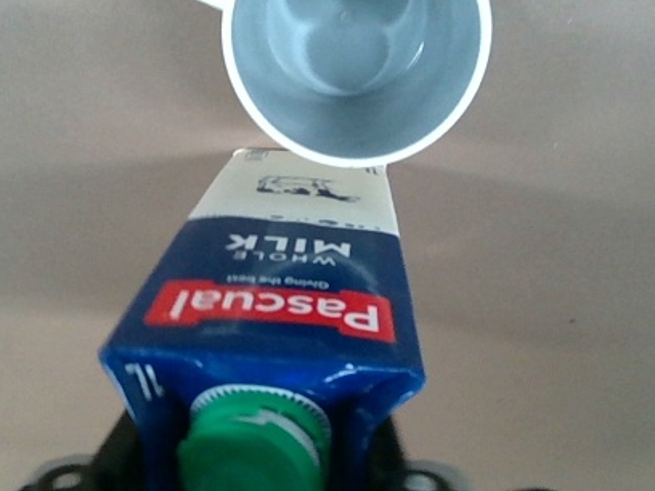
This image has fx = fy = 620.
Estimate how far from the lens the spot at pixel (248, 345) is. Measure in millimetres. Maybe 123 millimetres.
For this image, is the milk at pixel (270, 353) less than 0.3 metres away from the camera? yes
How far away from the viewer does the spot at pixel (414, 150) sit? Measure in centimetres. 20.6 centimetres.
